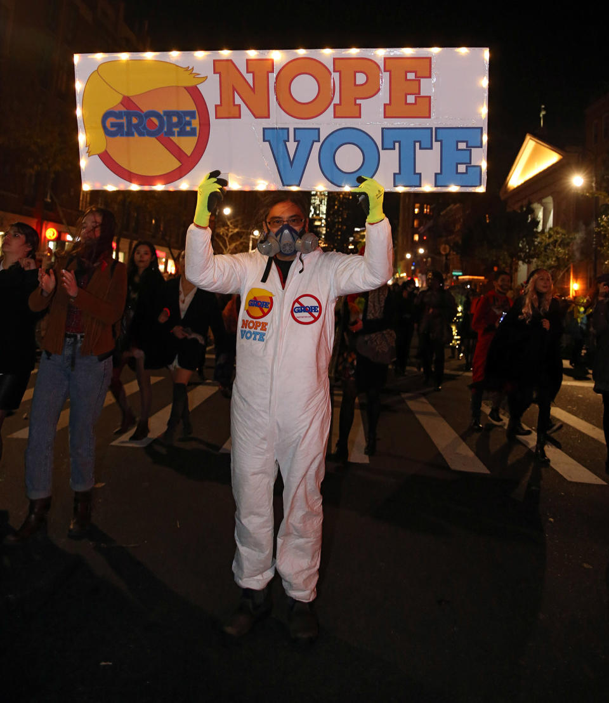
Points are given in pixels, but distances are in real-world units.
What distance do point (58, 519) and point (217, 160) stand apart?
280cm

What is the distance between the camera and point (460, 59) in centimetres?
450

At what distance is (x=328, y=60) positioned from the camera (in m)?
4.56

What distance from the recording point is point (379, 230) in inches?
118

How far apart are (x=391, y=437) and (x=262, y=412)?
15.8ft

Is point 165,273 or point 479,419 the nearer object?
point 479,419

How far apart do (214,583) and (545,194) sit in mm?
58465

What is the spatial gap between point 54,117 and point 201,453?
2180cm

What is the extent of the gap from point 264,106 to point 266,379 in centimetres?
246

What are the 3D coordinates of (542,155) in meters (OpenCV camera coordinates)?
(21.92, -18.01, 58.41)

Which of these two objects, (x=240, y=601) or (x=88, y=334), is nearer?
(x=240, y=601)

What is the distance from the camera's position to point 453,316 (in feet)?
39.2

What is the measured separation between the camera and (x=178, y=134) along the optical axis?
4.65 meters

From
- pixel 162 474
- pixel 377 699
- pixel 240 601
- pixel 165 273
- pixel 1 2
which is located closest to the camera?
pixel 377 699

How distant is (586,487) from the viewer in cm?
582

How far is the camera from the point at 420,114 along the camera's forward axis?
4.47m

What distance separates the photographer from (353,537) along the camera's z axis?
434 cm

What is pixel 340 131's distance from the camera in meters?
4.53

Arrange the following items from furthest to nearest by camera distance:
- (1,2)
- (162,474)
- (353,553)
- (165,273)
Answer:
(165,273) → (1,2) → (162,474) → (353,553)

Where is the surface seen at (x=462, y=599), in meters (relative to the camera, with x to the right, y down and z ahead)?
(0.86, 1.36, 3.48)

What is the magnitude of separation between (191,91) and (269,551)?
11.0 ft

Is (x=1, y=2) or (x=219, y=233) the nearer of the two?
(x=1, y=2)

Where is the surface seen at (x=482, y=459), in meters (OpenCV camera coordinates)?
(1.90, 1.15, 6.78)
